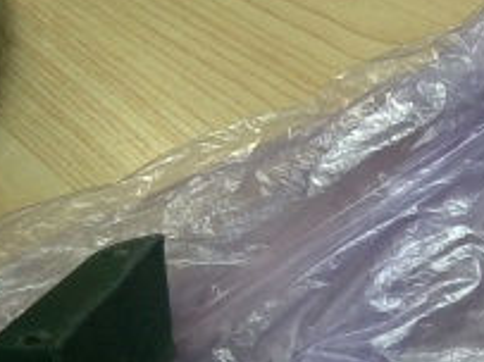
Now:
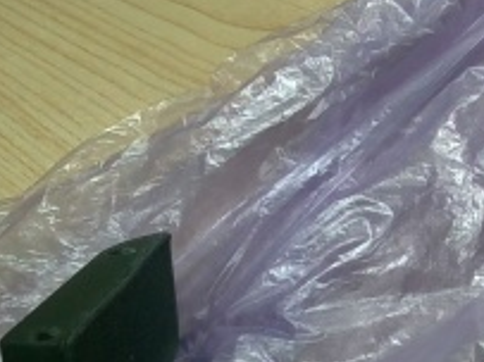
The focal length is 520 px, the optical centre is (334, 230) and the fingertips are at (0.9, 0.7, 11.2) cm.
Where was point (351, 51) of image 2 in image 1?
[465, 78]
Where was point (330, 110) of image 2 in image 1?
[437, 139]
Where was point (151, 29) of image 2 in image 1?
[284, 36]
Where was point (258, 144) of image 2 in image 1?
[363, 167]
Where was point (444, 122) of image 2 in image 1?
out of view
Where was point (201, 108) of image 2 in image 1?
[307, 123]
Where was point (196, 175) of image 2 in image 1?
[298, 192]
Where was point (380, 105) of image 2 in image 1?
out of view
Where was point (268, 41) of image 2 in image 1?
[380, 61]
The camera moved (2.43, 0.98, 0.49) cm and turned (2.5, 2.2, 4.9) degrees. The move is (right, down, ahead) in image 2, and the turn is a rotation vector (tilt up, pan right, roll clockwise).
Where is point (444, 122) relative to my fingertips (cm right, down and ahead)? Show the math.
Match in image 1: out of view, so can't triangulate
Depth by eye: about 12.5 cm
Right of the camera = (x - centre x) * depth / focal length = (444 - 334) * 12.5 / 520 = 2.6 cm
Down from the camera = (y - centre y) * depth / focal length = (122 - 230) * 12.5 / 520 = -2.6 cm
From the fingertips = (right, down, depth) - fingertips = (2.6, -2.6, 12.5) - (0.9, 0.7, 11.2) = (1.7, -3.3, 1.3) cm
Between the fingers? no
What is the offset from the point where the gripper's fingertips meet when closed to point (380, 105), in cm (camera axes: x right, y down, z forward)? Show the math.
Match in image 1: out of view, so can't triangulate
Depth by eye: about 12.8 cm
Right of the camera = (x - centre x) * depth / focal length = (380 - 334) * 12.8 / 520 = 1.1 cm
Down from the camera = (y - centre y) * depth / focal length = (105 - 230) * 12.8 / 520 = -3.1 cm
From the fingertips = (right, down, depth) - fingertips = (1.1, -3.1, 12.8) - (0.9, 0.7, 11.2) = (0.2, -3.8, 1.6) cm
Between the fingers? no
